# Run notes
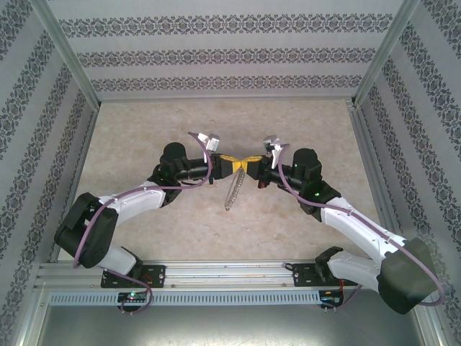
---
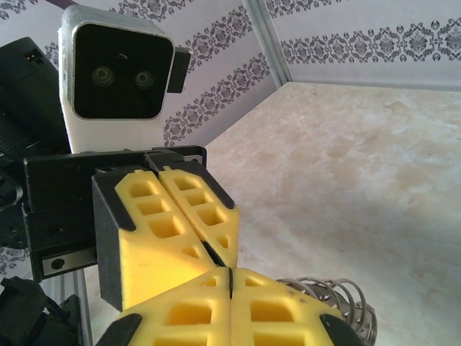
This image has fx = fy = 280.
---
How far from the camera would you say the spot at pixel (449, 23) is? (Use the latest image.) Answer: About 45.5 cm
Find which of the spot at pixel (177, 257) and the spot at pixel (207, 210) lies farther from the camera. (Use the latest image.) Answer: The spot at pixel (207, 210)
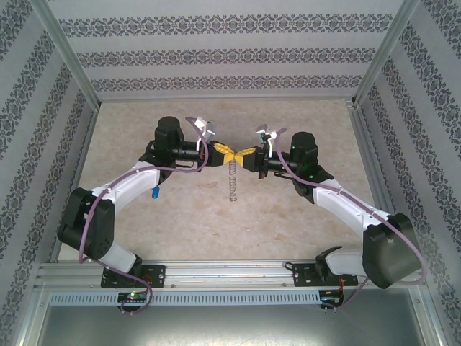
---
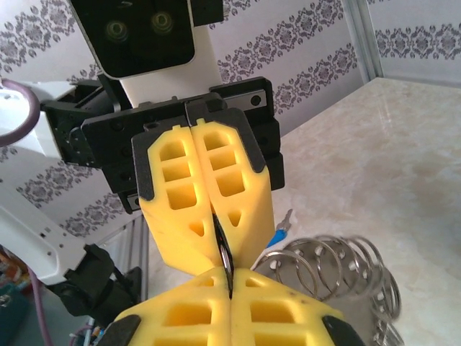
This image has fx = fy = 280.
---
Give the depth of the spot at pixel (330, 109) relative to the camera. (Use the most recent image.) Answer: About 72.4 cm
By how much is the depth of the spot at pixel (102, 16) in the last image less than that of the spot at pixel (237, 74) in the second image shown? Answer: 69.5 cm
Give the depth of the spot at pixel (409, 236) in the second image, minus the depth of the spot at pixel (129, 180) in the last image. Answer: 17.1 cm
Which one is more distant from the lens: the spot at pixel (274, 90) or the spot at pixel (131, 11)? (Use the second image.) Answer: The spot at pixel (274, 90)
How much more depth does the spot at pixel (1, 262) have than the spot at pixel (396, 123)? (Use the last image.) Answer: About 13.2 cm
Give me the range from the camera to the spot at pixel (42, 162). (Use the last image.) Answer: About 66.3 cm
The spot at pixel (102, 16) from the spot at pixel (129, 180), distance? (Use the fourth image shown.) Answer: About 8.2 cm
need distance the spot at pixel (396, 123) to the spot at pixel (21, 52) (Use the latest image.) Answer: About 76.7 cm
